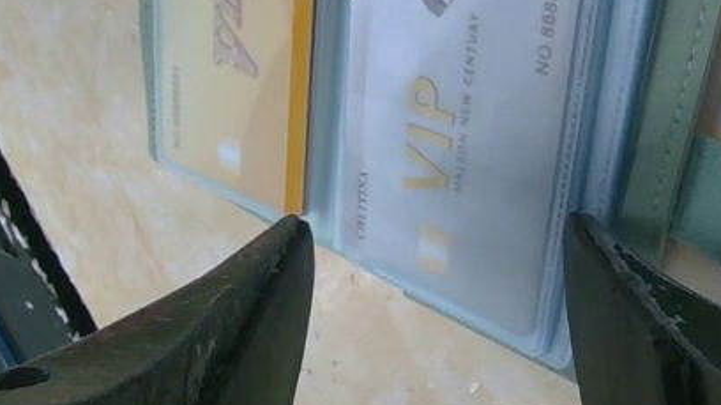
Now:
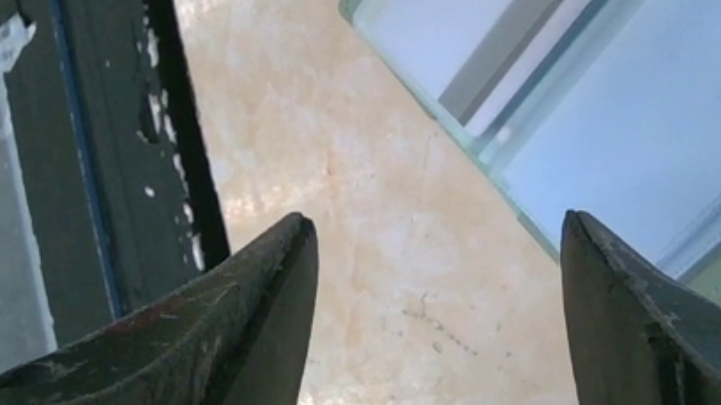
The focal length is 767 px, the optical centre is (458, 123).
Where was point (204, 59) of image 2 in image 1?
[17, 156]
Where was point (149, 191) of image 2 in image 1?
[28, 305]
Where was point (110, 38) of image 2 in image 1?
out of view
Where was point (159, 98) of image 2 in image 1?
[2, 209]
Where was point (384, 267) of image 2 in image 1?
hidden
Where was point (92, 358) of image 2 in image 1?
on the gripper
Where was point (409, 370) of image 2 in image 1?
out of view
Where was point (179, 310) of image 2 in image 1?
on the gripper
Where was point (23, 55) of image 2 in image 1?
out of view
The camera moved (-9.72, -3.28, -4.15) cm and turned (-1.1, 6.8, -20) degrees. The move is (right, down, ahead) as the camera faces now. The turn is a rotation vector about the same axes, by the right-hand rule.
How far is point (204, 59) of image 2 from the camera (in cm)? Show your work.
Same point in image 1: (17, 156)
Lens distortion: small
Without the rotation = (17, 156) rotated by (1.1, -6.8, 20) degrees = (-93, -38)
Disparity in x = -93 - 204 = -297 px
Pixels from centre = -93 - 458 = -551 px
Depth = (focal length * move right - pixels from centre * move ahead) / disparity = (767 * (-9.72) - (-551) * (-4.15)) / (-297) = (-7455.24 - 2286.65) / (-297) = -9741.89 / (-297) = 32.8 cm
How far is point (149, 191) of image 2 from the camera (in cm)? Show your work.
Same point in image 1: (28, 305)
Lens distortion: small
Without the rotation = (28, 305) rotated by (1.1, -6.8, 20) degrees = (-136, 117)
Disparity in x = -136 - 149 = -285 px
Pixels from centre = -136 - 458 = -594 px
Depth = (focal length * move right - pixels from centre * move ahead) / disparity = (767 * (-9.72) - (-594) * (-4.15)) / (-285) = (-7455.24 - 2465.1) / (-285) = -9920.34 / (-285) = 34.8 cm
